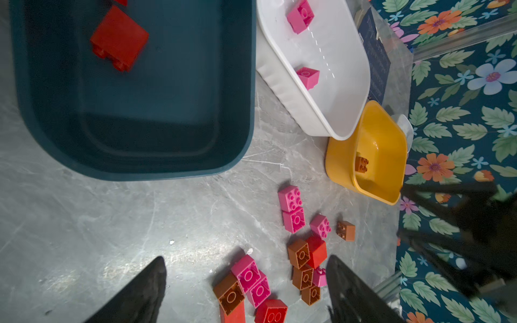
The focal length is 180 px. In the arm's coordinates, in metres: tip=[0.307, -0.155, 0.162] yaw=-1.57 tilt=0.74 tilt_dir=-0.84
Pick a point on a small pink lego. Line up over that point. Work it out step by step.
Small pink lego: pixel (320, 225)
Where the gripper would land: (181, 207)
Error right in the picture ≈ 0.250 m
Error up in the picture ≈ -0.063 m
Picture right, in the arm's axes = (cos(yaw), sin(yaw)) = (cos(-1.57), sin(-1.57)) = (0.001, -1.000)
Picture up, in the arm's axes = (-sin(yaw), cos(yaw)) = (1.000, 0.001)
Move = error right × picture right + error up × picture up = 0.250 × (0.001, -1.000) + (-0.063) × (1.000, 0.001) = (-0.063, -0.250) m
New position = tip + move = (0.307, -0.155) + (-0.063, -0.250) = (0.244, -0.405) m
Distance to move = √((-0.063)² + (-0.250)²) = 0.258 m
Lined up before moving (within 0.02 m)? 0.258 ≥ 0.02, so no
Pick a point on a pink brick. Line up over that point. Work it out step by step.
Pink brick: pixel (289, 194)
Where the gripper would land: (181, 207)
Error right in the picture ≈ 0.162 m
Error up in the picture ≈ 0.003 m
Picture right, in the arm's axes = (cos(yaw), sin(yaw)) = (cos(-1.57), sin(-1.57)) = (0.001, -1.000)
Picture up, in the arm's axes = (-sin(yaw), cos(yaw)) = (1.000, 0.001)
Move = error right × picture right + error up × picture up = 0.162 × (0.001, -1.000) + 0.003 × (1.000, 0.001) = (0.003, -0.162) m
New position = tip + move = (0.307, -0.155) + (0.003, -0.162) = (0.310, -0.317) m
Distance to move = √(0.003² + (-0.162)²) = 0.162 m
Lined up before moving (within 0.02 m)? 0.162 ≥ 0.02, so no
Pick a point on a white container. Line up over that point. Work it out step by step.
White container: pixel (342, 104)
Where the gripper would land: (181, 207)
Error right in the picture ≈ 0.279 m
Error up in the picture ≈ 0.152 m
Picture right, in the arm's axes = (cos(yaw), sin(yaw)) = (cos(-1.57), sin(-1.57)) = (0.001, -1.000)
Picture up, in the arm's axes = (-sin(yaw), cos(yaw)) = (1.000, 0.001)
Move = error right × picture right + error up × picture up = 0.279 × (0.001, -1.000) + 0.152 × (1.000, 0.001) = (0.152, -0.279) m
New position = tip + move = (0.307, -0.155) + (0.152, -0.279) = (0.459, -0.434) m
Distance to move = √(0.152² + (-0.279)²) = 0.318 m
Lined up before moving (within 0.02 m)? 0.318 ≥ 0.02, so no
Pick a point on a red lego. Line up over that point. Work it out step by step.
Red lego: pixel (119, 38)
Where the gripper would land: (181, 207)
Error right in the picture ≈ -0.060 m
Error up in the picture ≈ 0.157 m
Picture right, in the arm's axes = (cos(yaw), sin(yaw)) = (cos(-1.57), sin(-1.57)) = (0.001, -1.000)
Picture up, in the arm's axes = (-sin(yaw), cos(yaw)) = (1.000, 0.001)
Move = error right × picture right + error up × picture up = -0.060 × (0.001, -1.000) + 0.157 × (1.000, 0.001) = (0.157, 0.060) m
New position = tip + move = (0.307, -0.155) + (0.157, 0.060) = (0.464, -0.095) m
Distance to move = √(0.157² + 0.060²) = 0.168 m
Lined up before moving (within 0.02 m)? 0.168 ≥ 0.02, so no
